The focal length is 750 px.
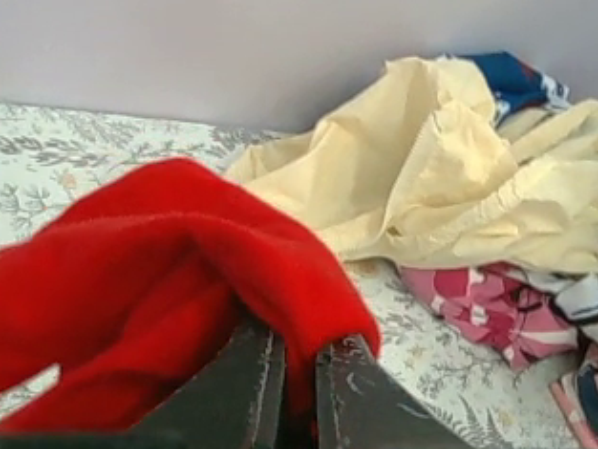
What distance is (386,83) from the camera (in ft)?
2.201

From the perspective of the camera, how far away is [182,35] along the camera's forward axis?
0.701 meters

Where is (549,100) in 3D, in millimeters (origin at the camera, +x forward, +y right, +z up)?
(783, 265, 132)

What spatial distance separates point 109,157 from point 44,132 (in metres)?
0.066

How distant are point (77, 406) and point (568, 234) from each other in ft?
1.868

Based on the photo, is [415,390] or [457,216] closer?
[415,390]

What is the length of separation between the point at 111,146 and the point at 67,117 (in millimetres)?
55

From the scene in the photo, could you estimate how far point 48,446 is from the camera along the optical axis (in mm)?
40

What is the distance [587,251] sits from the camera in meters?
0.627

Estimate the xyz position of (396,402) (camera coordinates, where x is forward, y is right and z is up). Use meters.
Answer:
(0.090, 0.012, -0.021)

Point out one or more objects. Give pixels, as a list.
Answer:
- red cloth (119, 287)

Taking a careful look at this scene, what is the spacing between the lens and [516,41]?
2.577 feet

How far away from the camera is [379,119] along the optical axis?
0.677 m

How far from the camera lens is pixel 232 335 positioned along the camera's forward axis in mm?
120

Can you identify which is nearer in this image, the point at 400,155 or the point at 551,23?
the point at 400,155

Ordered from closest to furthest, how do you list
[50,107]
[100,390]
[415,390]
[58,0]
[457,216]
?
1. [415,390]
2. [100,390]
3. [457,216]
4. [58,0]
5. [50,107]

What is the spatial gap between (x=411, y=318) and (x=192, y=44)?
33.3cm

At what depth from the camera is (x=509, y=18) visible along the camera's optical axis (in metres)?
0.757
